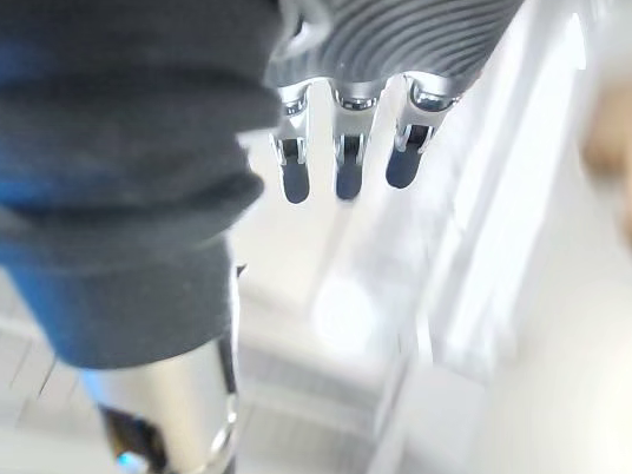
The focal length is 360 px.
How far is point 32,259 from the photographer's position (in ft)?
0.170

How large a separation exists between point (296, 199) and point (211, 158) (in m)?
0.125

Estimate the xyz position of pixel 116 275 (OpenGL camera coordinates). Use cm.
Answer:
(-3.2, -0.6, -5.7)

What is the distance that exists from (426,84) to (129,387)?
0.099 metres

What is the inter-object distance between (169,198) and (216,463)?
58mm

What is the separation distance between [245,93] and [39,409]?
5.862 ft

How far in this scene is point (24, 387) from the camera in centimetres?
134.3

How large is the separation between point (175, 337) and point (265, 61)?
0.051 metres

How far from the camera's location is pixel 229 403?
0.077 metres

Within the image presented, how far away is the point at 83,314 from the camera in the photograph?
0.187 ft

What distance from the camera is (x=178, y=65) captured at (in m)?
0.055

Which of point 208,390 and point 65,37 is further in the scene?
point 208,390

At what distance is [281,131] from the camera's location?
152mm

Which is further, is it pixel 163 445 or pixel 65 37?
pixel 163 445

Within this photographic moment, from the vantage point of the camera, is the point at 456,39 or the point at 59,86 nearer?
the point at 59,86

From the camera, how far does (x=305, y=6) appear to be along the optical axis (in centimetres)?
5.3

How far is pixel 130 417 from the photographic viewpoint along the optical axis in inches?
2.51

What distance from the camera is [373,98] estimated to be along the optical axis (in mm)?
122

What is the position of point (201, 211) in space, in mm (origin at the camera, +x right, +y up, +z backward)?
(-19, 4, -60)

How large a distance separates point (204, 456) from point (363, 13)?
0.281 feet

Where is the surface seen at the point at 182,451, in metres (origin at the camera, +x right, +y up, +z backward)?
(-0.026, -0.042, -0.068)
